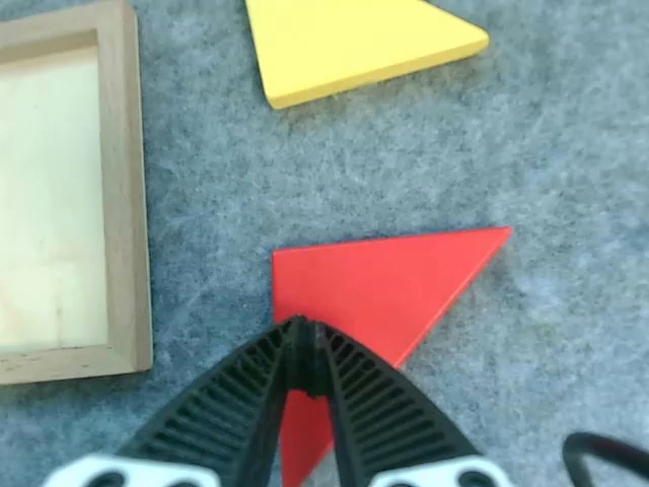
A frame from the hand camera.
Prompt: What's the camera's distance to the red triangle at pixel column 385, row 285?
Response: 0.125 metres.

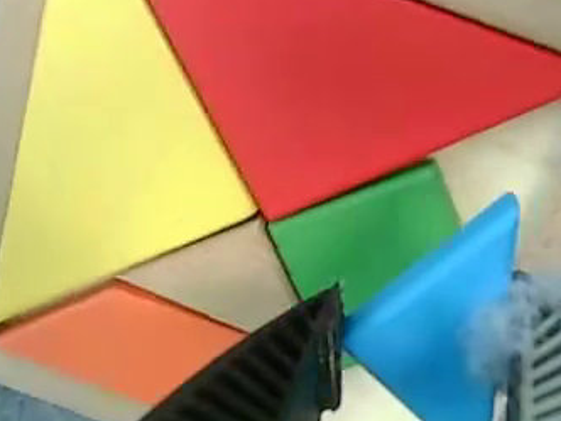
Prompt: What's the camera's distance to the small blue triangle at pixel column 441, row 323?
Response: 0.122 metres.

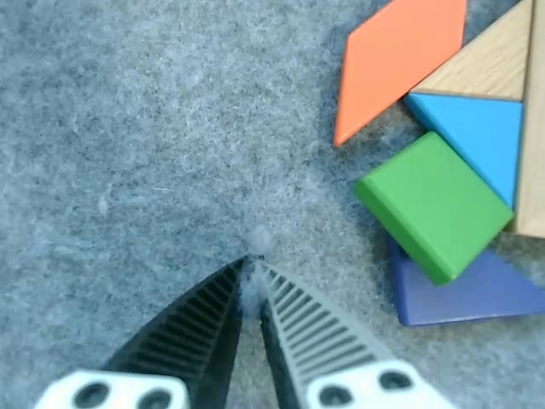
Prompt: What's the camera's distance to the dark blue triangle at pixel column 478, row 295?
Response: 0.115 metres.

